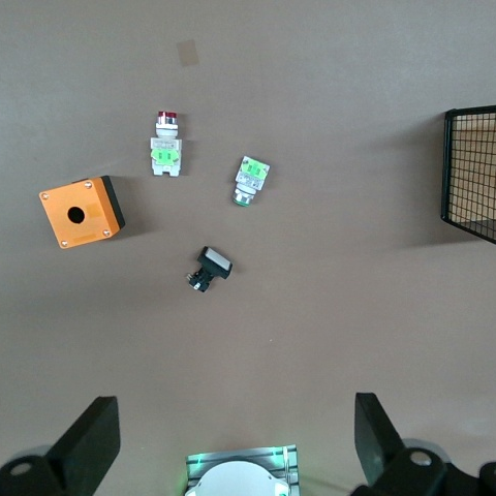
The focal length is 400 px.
Could a parallel gripper set to 2.3 inches close around the orange box located at (x=83, y=211)?
Answer:
no
Where along the depth axis is the orange box located at (x=83, y=211), counting from the camera? In inches, please. Number only.
Answer:
20.1
